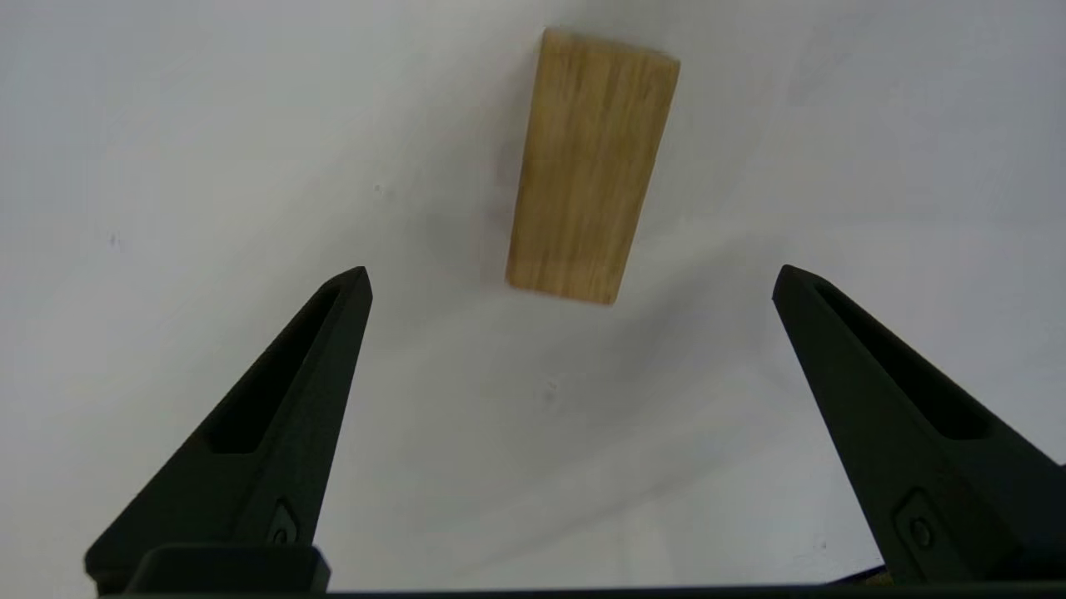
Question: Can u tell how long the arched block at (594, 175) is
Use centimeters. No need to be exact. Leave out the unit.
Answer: 6

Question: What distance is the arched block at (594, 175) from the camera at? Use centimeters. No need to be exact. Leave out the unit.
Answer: 12

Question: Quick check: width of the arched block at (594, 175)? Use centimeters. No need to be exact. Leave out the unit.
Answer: 3

